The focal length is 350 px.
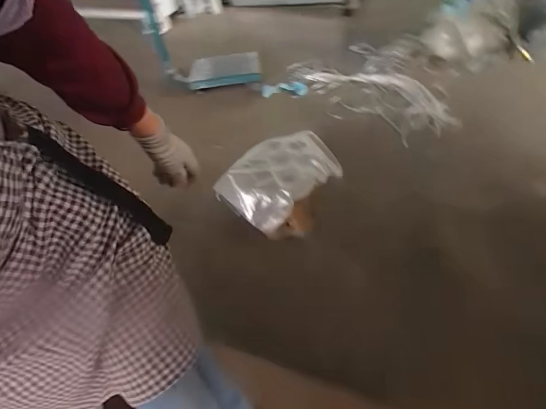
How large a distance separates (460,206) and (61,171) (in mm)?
1465

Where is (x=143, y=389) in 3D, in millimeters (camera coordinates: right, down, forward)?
(-162, 233, 451)

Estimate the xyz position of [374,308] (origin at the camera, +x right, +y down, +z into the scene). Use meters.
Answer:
(0.441, 0.451, 1.492)

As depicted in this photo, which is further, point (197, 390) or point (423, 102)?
point (423, 102)

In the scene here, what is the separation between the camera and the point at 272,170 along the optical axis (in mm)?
1185

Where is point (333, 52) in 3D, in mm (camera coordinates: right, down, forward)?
(374, -934, 2092)

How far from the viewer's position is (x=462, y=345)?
3.620 ft

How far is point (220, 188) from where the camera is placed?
118.8 cm

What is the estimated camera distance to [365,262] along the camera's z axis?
1564 millimetres

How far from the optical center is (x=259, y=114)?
1.787 metres

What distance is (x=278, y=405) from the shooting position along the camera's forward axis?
89.2 cm

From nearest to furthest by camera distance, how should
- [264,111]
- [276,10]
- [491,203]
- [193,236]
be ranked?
1. [491,203]
2. [193,236]
3. [264,111]
4. [276,10]

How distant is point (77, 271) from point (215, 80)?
5.372 ft

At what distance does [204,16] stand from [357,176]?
5.940 feet

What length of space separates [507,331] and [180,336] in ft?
3.312

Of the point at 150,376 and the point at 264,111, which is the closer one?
the point at 150,376

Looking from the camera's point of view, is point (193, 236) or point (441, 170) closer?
point (441, 170)

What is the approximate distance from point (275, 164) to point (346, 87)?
88.6cm

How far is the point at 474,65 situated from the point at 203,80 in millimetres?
1509

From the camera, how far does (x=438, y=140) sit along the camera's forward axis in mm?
1456

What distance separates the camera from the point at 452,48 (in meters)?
1.882

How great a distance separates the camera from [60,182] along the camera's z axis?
405 millimetres

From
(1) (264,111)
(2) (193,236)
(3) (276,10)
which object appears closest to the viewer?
(2) (193,236)
